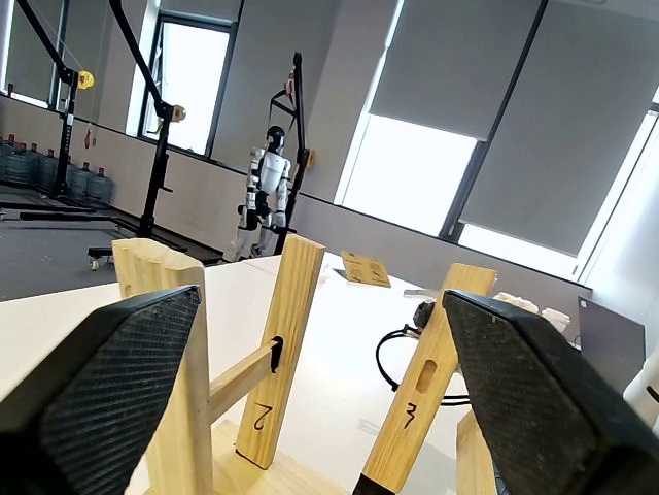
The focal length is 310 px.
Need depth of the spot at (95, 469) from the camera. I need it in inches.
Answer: about 2.5 inches
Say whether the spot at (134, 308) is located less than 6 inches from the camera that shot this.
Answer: yes
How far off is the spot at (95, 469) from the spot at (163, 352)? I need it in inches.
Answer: about 1.0 inches
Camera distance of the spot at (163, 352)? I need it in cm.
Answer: about 7.9 centimeters
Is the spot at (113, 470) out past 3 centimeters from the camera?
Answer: yes
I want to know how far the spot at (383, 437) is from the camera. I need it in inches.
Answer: about 8.8 inches
